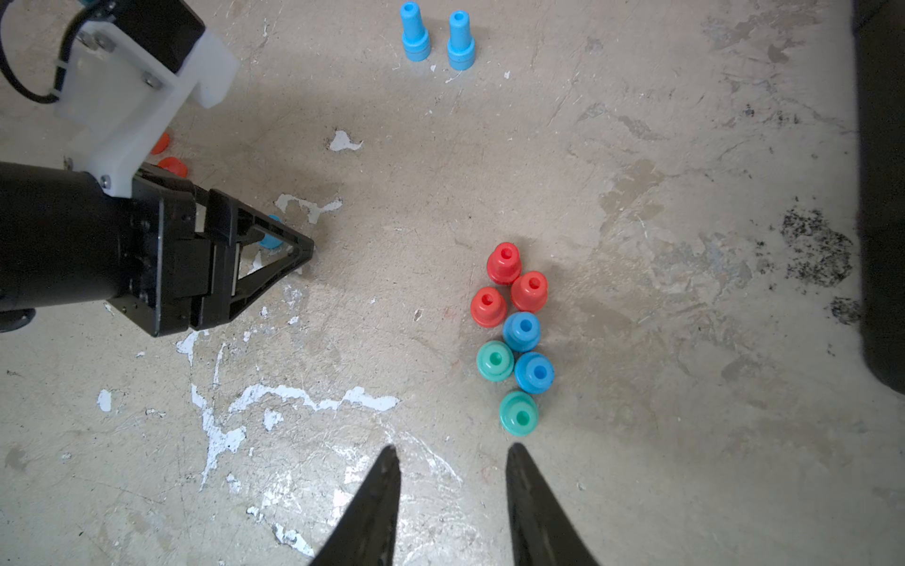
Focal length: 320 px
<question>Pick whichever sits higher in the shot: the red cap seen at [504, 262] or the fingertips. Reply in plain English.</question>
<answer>In the shot, the red cap seen at [504, 262] appears higher than the fingertips.</answer>
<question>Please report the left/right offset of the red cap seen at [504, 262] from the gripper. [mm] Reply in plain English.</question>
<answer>Measured sideways from the fingers, the position of the red cap seen at [504, 262] is 35 millimeters right.</answer>
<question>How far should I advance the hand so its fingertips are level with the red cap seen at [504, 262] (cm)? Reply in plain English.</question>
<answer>Ignoring sideways offset, the red cap seen at [504, 262] is ahead of the fingertips along the approach axis by 13.7 centimeters.</answer>
